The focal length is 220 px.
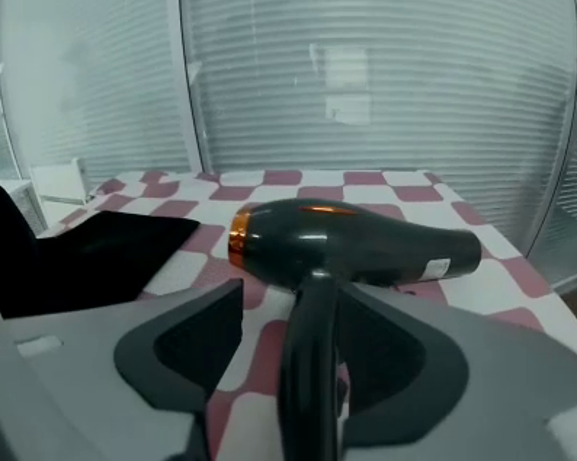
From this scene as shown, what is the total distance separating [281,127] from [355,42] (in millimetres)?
240

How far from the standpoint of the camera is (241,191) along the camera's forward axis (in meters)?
0.422

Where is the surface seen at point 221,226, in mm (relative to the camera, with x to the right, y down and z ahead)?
(-100, -5, 326)

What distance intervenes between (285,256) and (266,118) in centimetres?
38.4

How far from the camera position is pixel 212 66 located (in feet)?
1.242

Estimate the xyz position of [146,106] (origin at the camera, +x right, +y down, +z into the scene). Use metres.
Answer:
(-0.367, -0.293, 0.438)

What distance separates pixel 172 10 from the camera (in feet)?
0.927

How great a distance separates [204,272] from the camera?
0.249 meters

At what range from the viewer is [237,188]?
0.433 metres

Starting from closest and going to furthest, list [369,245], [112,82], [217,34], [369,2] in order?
[369,245]
[369,2]
[217,34]
[112,82]

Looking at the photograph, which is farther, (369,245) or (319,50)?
(319,50)

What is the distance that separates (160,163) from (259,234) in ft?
1.695

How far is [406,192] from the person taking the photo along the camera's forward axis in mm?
362

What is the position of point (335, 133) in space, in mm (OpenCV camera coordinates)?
(103, -210, 440)

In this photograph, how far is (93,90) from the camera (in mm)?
412

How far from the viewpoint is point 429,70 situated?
32.6 centimetres

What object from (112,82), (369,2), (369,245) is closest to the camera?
(369,245)

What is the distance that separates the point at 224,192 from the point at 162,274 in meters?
0.218

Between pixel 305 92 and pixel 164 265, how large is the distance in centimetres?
40.6

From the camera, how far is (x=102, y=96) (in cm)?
42.3

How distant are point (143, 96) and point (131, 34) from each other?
165 millimetres

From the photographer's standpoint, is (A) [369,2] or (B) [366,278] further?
(A) [369,2]
